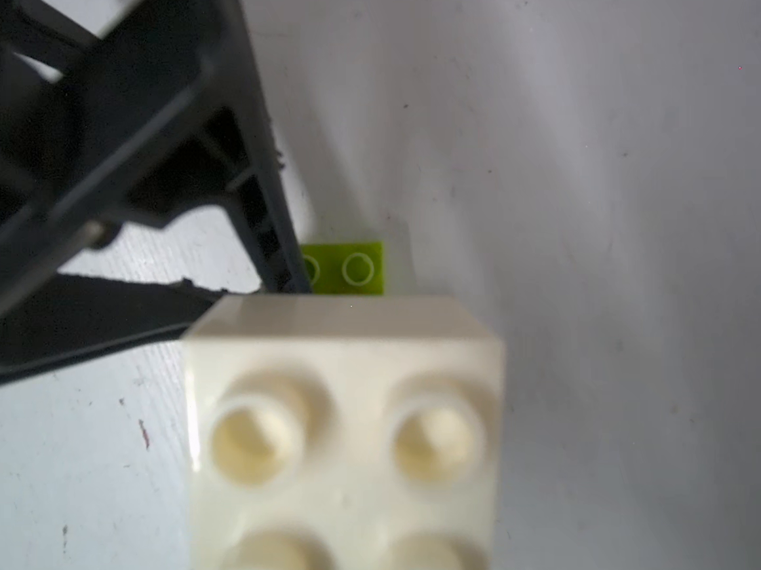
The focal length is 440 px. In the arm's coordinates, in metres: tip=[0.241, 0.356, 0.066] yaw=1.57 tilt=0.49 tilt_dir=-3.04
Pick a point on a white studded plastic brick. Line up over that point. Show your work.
White studded plastic brick: pixel (344, 489)
Where the gripper would land: (337, 426)
Gap right in the image ≈ 0.005 m
Gap up in the image ≈ 0.023 m (measured in the arm's xy plane; from this camera angle, the point appears below the landing spot)
Image right, in the arm's axes = (cos(yaw), sin(yaw)) = (cos(1.57), sin(1.57)) = (0.001, 1.000)
Image up, in the arm's axes = (-sin(yaw), cos(yaw)) = (-1.000, 0.001)
Move = gap right × image right + gap up × image up = 0.005 × (0.001, 1.000) + 0.023 × (-1.000, 0.001) = (-0.023, 0.005) m
Goal = tip + move = (0.241, 0.356) + (-0.023, 0.005) = (0.218, 0.361) m
Distance to move = √((-0.023)² + 0.005²) = 0.024 m
Already lined up (within 0.02 m)? 0.024 ≥ 0.02, so no
